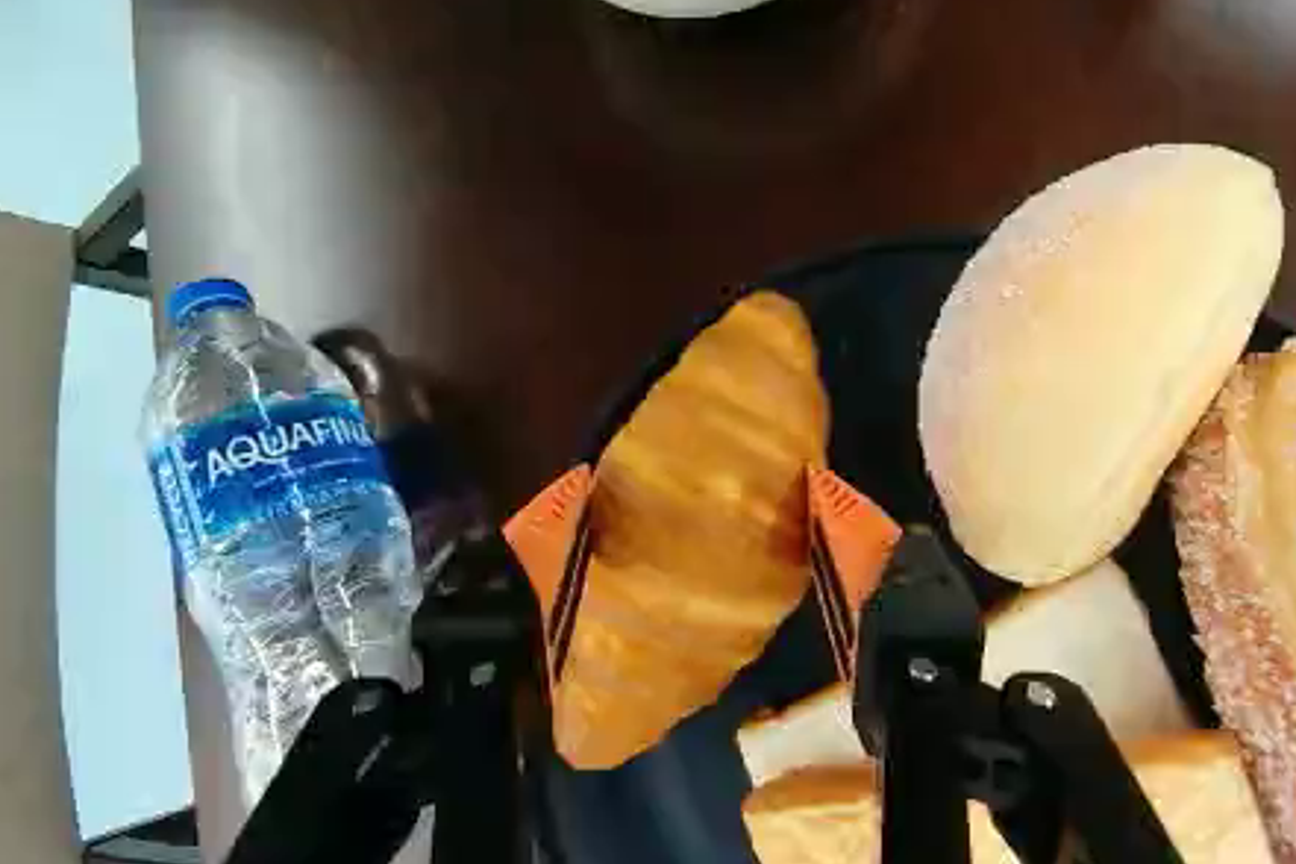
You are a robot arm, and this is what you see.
Query: Please estimate the real-world length of the round bun @ 1097,321, taking its longest visible dimension. Use a full sentence.
Result: The estimate for the length of the round bun @ 1097,321 is 11.0 centimeters.
Query: Give me the depth of the black plate @ 648,850. Use a full sentence.
Result: The camera sees the black plate @ 648,850 at a depth of 20.2 centimeters.
